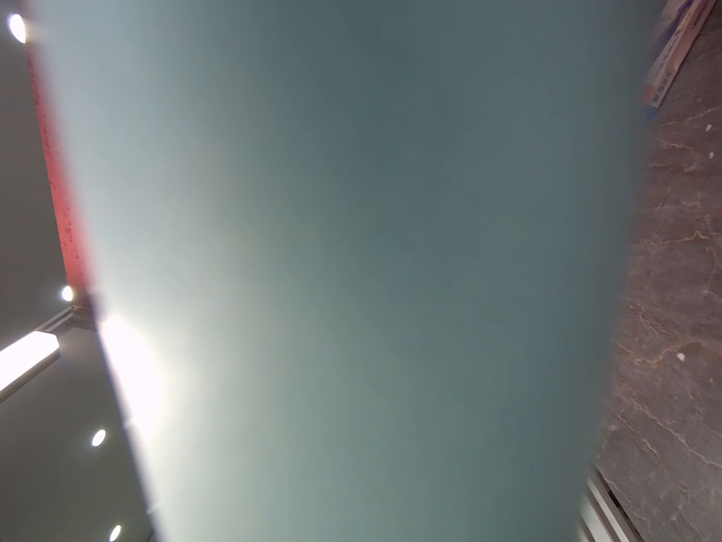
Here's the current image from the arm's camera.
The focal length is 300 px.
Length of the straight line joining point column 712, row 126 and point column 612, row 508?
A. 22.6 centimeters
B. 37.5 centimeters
B
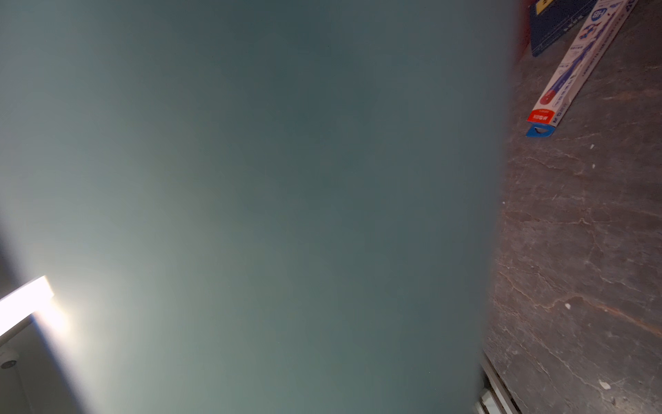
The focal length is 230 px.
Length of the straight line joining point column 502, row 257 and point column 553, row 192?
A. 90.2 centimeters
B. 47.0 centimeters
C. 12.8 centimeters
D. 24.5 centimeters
C
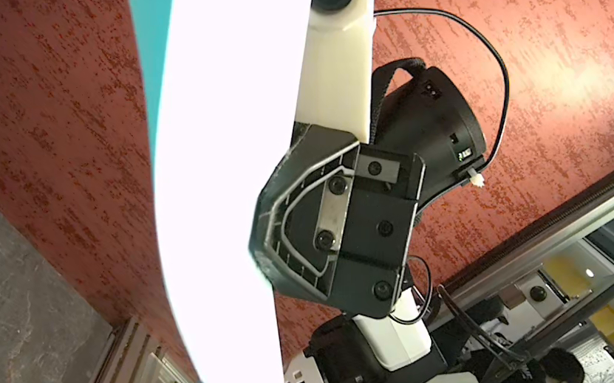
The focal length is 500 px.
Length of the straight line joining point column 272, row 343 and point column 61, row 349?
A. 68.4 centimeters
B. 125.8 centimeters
A
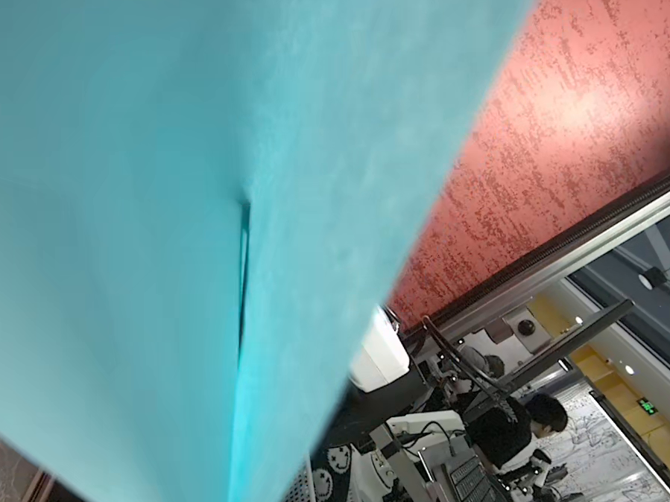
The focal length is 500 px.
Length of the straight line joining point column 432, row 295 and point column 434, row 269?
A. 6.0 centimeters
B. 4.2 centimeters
B
